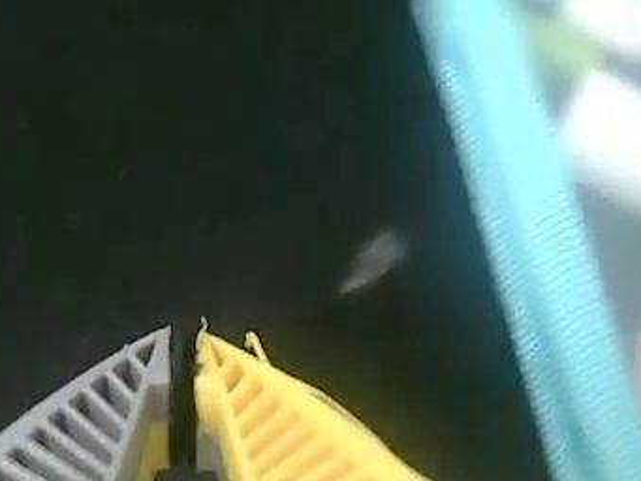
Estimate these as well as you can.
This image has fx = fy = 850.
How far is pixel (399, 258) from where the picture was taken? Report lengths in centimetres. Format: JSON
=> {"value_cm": 17.2}
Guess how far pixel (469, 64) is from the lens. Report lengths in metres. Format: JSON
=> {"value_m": 0.158}
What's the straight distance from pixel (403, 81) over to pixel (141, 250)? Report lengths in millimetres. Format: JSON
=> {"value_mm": 65}
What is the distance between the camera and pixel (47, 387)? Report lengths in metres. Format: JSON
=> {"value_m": 0.166}
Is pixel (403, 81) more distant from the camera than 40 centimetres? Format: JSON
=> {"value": false}
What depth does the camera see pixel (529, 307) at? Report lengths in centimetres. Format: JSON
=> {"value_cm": 15.6}
